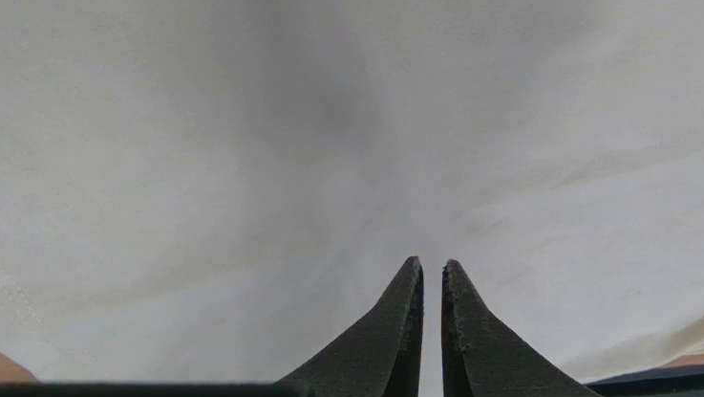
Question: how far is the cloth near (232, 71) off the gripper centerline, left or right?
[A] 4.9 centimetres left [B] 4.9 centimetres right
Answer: A

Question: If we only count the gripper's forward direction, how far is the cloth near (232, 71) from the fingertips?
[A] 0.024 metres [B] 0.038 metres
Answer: B

